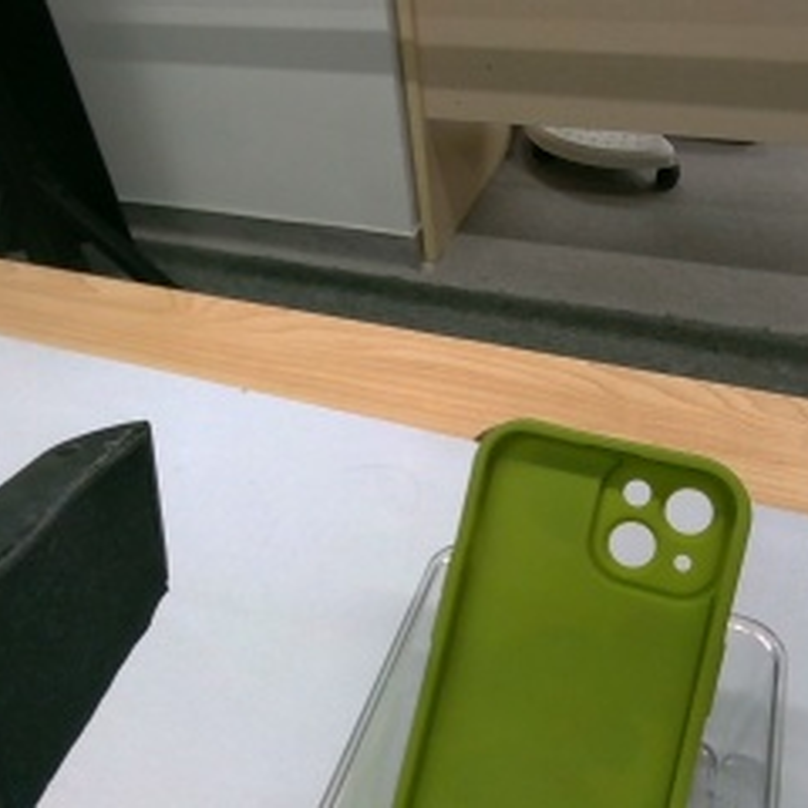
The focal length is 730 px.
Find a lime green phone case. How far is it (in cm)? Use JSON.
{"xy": [597, 553], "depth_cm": 20.7}
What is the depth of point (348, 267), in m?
1.67
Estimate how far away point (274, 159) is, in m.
1.57
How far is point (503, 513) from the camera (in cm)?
21.4
